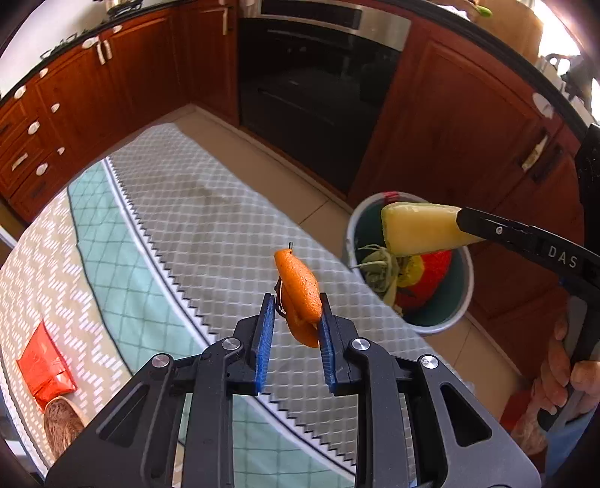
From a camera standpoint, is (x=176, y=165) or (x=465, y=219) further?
(x=176, y=165)

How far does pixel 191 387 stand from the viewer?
6.1 cm

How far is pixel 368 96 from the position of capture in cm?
47.3

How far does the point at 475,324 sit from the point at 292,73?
1108mm

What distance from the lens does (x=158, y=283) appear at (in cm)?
19.5

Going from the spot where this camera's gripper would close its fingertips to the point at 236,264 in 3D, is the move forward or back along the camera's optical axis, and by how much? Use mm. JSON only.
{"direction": "forward", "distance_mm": 83}

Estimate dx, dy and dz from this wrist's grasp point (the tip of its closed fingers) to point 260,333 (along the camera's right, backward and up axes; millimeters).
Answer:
(-12, 49, 1)

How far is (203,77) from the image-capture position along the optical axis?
881 mm

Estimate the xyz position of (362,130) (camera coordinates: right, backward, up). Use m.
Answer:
(0.191, -0.560, 0.313)

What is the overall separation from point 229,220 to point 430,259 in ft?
1.014

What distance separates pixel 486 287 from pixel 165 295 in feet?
2.647

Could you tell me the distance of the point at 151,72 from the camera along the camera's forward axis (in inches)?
30.55

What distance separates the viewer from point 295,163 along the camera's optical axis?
87.9 centimetres

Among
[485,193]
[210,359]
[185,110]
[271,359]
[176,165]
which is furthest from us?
[185,110]

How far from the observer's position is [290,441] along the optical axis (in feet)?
0.451

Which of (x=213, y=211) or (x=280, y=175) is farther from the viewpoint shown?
(x=280, y=175)

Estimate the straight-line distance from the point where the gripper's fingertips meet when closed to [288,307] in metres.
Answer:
0.018

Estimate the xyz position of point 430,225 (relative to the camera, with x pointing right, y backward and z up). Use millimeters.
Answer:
(106, -155, 14)

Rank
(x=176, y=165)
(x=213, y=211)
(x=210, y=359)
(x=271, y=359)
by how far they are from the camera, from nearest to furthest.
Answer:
(x=210, y=359)
(x=271, y=359)
(x=213, y=211)
(x=176, y=165)

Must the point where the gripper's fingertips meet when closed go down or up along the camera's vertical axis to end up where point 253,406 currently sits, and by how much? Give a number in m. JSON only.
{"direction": "down", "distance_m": 0.097}

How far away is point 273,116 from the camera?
77.7cm

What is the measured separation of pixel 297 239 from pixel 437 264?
0.258 meters

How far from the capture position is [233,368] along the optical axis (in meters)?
0.066

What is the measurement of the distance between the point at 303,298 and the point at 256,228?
14.0 centimetres

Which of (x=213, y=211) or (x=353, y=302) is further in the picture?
(x=213, y=211)

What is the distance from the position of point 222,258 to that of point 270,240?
5.0 centimetres

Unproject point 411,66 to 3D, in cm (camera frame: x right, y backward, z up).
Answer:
(25.5, -33.6, 38.2)
